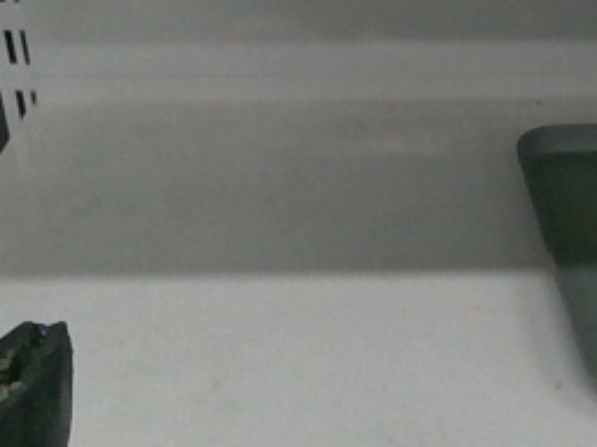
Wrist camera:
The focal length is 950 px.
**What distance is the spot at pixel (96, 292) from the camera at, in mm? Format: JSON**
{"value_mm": 523}

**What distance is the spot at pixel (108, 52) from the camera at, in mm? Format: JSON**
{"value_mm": 677}

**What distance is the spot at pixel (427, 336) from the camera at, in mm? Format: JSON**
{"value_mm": 479}

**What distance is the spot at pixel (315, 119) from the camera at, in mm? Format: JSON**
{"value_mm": 669}

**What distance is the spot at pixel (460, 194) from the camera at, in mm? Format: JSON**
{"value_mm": 586}

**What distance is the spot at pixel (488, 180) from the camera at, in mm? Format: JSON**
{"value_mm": 597}

